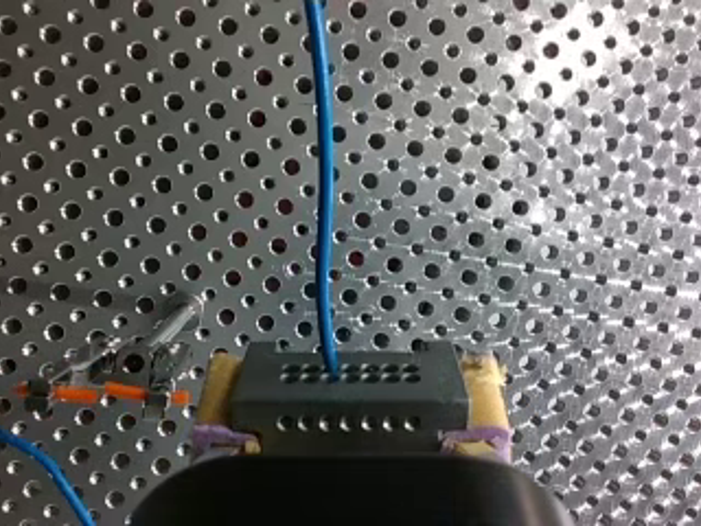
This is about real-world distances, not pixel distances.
Measured point to point, pixel x=161, y=307 and pixel x=502, y=172 are 184 mm apart.
Measured point to point, pixel x=406, y=101 and pixel x=25, y=244 are 199 mm apart.
Measured point to point, pixel x=36, y=437 and pixel x=577, y=224 are 292 mm apart.
